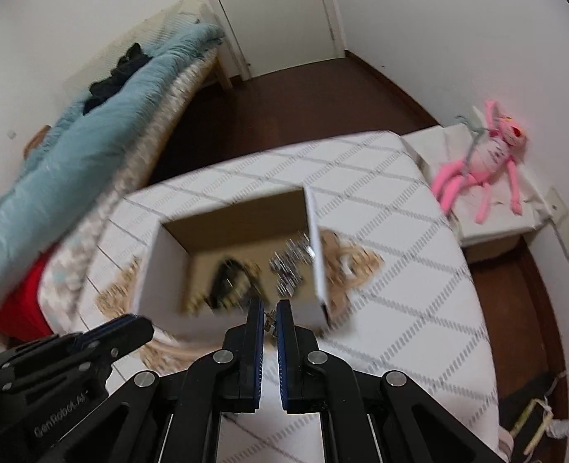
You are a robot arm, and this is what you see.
Prompt: State how much farther from the camera point x=223, y=64 is than point x=352, y=212.
Response: around 1478 mm

Prompt: Distance, point x=352, y=212 to point x=469, y=297?
Response: around 169 mm

Prompt: What's the depth of point x=163, y=389 in this frame?
Response: around 57 mm

